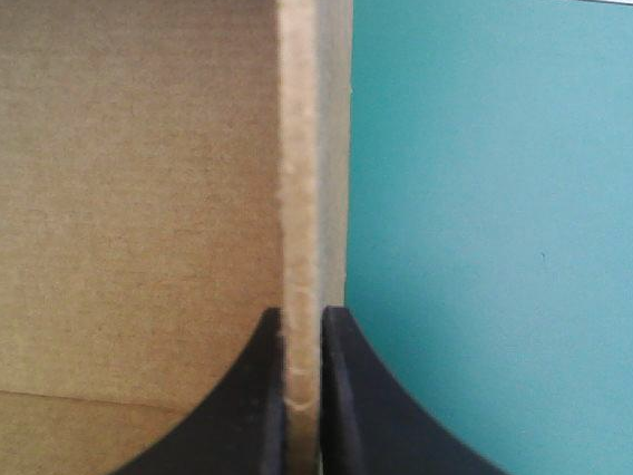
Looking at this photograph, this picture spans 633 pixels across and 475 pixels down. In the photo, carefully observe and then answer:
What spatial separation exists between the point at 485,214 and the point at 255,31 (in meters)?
0.276

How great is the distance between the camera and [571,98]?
0.400 m

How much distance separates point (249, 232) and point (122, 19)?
0.077 m

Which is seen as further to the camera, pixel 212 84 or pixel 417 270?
pixel 417 270

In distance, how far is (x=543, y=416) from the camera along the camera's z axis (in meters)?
0.356

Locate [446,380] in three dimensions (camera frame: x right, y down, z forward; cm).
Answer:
(8.6, 9.5, 37.7)

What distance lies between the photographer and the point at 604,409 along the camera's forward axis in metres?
0.348

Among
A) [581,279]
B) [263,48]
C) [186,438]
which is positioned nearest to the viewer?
[186,438]

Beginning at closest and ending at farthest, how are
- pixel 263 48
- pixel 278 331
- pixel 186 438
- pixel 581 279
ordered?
pixel 186 438, pixel 278 331, pixel 263 48, pixel 581 279

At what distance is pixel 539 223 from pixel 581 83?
110 millimetres

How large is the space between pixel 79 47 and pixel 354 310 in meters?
0.281

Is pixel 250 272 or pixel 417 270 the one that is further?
pixel 417 270

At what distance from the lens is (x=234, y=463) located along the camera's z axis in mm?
67

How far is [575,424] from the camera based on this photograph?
35.1 cm

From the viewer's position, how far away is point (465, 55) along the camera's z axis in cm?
43.2

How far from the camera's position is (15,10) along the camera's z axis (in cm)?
16.5

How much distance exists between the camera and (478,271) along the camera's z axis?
38.9 centimetres

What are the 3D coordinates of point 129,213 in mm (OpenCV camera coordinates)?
(-62, -8, 182)

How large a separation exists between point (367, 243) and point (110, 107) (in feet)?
0.880

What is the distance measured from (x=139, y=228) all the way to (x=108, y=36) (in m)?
0.062

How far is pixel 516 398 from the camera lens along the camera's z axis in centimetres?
36.3

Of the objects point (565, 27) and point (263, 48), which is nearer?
point (263, 48)

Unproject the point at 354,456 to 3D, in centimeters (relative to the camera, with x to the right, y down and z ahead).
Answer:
(0.5, 2.7, 7.0)
